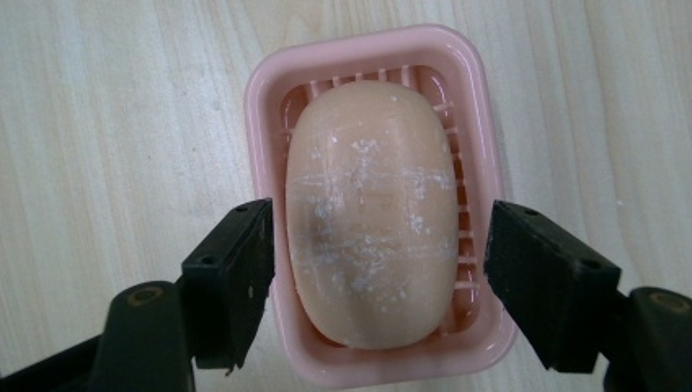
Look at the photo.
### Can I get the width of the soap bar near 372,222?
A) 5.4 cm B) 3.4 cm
A)

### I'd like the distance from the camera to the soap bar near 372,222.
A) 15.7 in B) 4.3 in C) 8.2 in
B)

